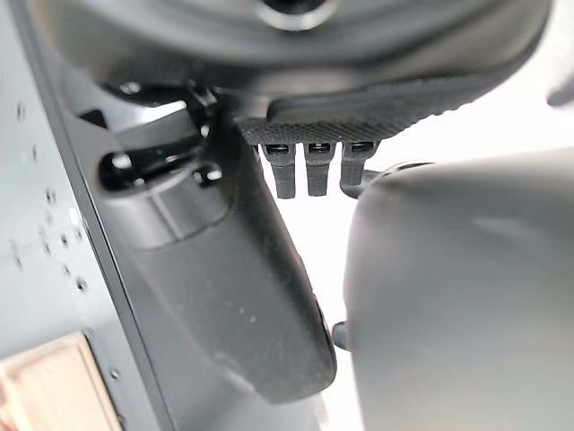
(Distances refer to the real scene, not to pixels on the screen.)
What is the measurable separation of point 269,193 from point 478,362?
8.1cm

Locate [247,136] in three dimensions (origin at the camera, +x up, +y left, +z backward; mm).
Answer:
(25, 11, -78)

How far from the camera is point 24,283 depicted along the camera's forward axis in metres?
0.26

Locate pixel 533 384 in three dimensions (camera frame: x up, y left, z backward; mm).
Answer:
(-43, -65, -71)

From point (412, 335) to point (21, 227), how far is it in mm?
335

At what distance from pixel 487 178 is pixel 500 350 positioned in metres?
0.06

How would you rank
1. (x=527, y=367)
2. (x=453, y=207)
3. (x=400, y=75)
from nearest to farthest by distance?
(x=400, y=75) → (x=527, y=367) → (x=453, y=207)

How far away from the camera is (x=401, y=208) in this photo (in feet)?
0.39

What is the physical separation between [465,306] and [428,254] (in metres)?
0.02

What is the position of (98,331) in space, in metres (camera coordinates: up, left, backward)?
(-0.106, 0.184, -0.265)

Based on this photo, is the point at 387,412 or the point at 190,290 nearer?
the point at 190,290

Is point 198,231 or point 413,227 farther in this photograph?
point 413,227

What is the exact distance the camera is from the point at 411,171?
12.7 centimetres

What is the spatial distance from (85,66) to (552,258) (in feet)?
0.41

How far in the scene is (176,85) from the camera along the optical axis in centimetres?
5.2

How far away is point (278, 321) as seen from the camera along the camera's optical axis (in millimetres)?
83

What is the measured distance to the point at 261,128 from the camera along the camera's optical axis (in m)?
0.07

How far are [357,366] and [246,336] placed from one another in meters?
0.06

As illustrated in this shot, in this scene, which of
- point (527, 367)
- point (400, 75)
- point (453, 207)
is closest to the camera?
point (400, 75)

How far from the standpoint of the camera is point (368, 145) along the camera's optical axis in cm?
10.5

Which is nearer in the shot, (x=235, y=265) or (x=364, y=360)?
(x=235, y=265)

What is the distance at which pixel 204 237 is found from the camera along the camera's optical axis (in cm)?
6.0

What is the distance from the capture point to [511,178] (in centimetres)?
9.7
